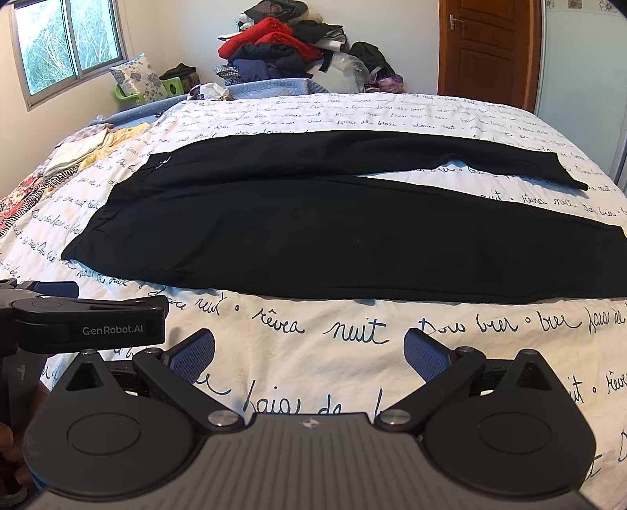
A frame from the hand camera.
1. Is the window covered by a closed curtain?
No, it is uncovered.
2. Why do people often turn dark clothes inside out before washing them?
To help stop the colour fading.
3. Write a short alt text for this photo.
A pair of black trousers lies spread out on a bed, with a robotic gripper in the foreground and a heap of clothes behind.
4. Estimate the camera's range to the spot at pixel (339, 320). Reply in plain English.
The spot at pixel (339, 320) sits 8.3in from the camera.
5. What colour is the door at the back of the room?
The door is brown.
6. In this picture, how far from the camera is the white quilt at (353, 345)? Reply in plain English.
Along the camera's viewing axis, the white quilt at (353, 345) is 7.6in out.
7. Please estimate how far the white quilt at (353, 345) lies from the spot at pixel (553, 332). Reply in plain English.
The distance of the white quilt at (353, 345) from the spot at pixel (553, 332) is about 6.5in.
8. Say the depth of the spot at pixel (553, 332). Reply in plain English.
From the lens, the spot at pixel (553, 332) is about 6.5in away.
